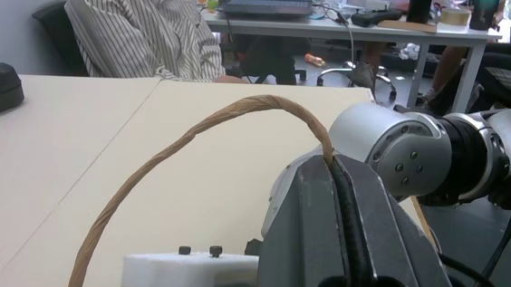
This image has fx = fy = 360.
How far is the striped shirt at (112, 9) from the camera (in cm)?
87.7
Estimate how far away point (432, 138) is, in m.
0.23
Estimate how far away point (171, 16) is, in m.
0.94
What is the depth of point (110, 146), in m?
0.53
